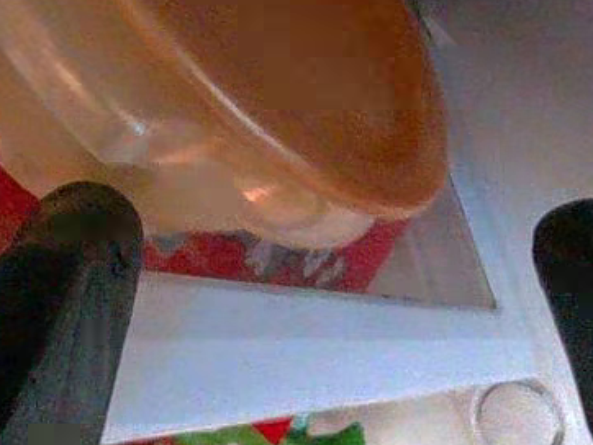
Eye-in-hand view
the surface at (x=126, y=228) range from camera - 93 millimetres
true distance the surface at (x=53, y=301) to the surface at (x=59, y=328) - 3 millimetres
depth to the surface at (x=82, y=355) - 76 millimetres
extra camera distance the surface at (x=472, y=357) compared to the surface at (x=53, y=301) - 189 millimetres
sensor-to-surface at (x=528, y=442) distance - 340 millimetres
depth to the surface at (x=469, y=375) - 250 millimetres
the surface at (x=59, y=328) camera depth - 68 millimetres
